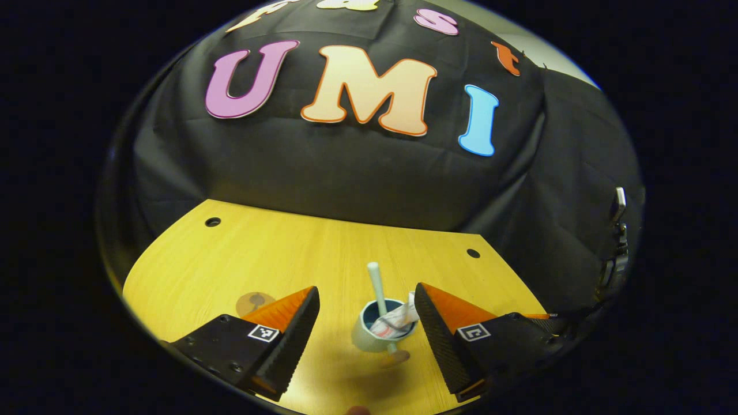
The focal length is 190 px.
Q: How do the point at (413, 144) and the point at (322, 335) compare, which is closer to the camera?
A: The point at (322, 335)
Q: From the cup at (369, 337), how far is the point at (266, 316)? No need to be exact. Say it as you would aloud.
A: Six inches
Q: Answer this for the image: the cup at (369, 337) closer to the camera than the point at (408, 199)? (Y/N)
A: Y
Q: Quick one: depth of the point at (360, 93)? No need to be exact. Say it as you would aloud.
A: Fifteen inches
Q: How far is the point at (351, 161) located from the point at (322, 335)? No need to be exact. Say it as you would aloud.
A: Eighteen inches
